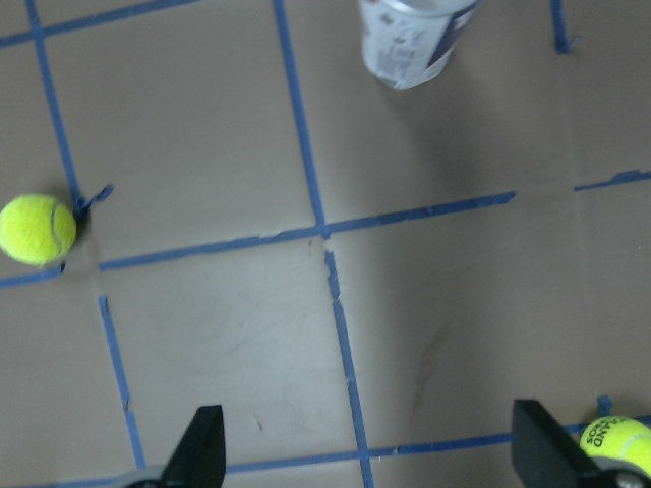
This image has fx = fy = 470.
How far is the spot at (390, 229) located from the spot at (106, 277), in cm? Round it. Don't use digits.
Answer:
Twenty-nine centimetres
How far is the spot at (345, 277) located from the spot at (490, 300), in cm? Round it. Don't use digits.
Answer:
Fourteen centimetres
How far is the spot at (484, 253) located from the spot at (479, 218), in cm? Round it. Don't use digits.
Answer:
Three centimetres
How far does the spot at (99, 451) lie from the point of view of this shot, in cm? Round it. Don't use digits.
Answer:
Fifty-one centimetres
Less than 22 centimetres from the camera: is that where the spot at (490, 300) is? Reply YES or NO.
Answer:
NO
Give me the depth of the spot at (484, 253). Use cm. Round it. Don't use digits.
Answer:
Forty-five centimetres
